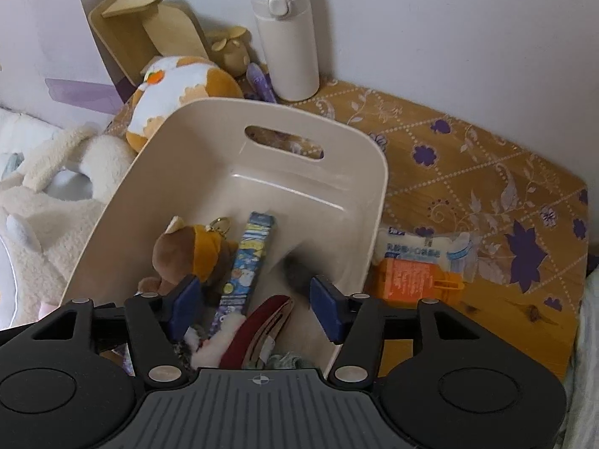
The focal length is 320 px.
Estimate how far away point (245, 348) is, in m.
0.226
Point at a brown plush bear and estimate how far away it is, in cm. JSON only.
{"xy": [199, 249], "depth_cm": 27.4}
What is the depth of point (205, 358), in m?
0.214
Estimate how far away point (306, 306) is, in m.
0.290
